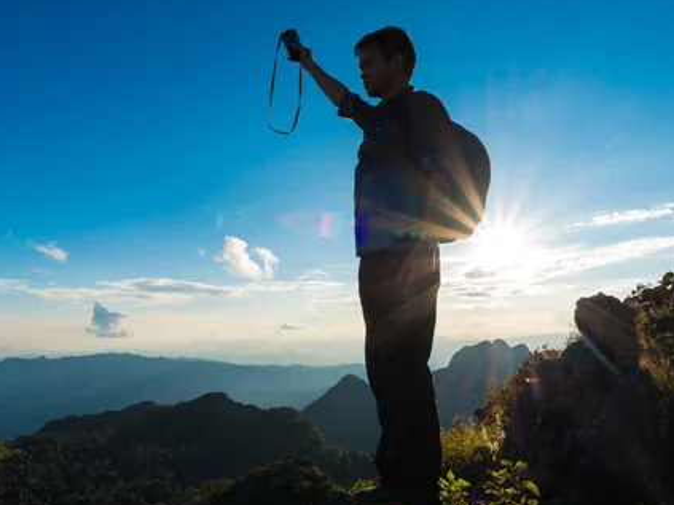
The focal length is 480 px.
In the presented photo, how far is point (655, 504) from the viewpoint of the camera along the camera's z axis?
3809mm

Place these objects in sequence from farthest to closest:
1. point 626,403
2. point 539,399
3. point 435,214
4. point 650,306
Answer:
point 650,306 → point 539,399 → point 626,403 → point 435,214

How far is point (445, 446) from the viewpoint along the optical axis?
7.17 metres

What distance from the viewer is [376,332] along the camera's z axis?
3121mm

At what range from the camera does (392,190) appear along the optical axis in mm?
3003

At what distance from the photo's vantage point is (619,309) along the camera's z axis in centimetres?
629

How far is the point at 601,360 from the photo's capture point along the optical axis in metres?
5.63

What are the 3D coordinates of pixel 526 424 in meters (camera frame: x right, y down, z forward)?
(2.36, 2.11, 5.82)

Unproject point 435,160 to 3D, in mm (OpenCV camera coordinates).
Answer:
(602, -557, 2801)

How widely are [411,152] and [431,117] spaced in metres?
0.25

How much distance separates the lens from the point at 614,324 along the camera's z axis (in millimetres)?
6024

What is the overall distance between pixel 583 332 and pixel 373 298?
449 cm

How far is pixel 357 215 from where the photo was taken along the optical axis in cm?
320

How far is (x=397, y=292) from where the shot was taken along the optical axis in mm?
3030

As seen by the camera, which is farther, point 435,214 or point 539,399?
point 539,399

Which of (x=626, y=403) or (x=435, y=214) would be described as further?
(x=626, y=403)

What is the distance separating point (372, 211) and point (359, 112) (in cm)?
76

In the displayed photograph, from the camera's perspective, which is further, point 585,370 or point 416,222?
point 585,370

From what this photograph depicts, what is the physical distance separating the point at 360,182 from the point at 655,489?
144 inches

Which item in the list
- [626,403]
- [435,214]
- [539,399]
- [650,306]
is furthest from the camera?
[650,306]

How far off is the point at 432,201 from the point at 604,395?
392cm

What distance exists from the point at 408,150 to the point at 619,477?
3621 millimetres

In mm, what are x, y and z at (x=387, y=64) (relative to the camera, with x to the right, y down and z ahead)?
(368, -1312, 3256)
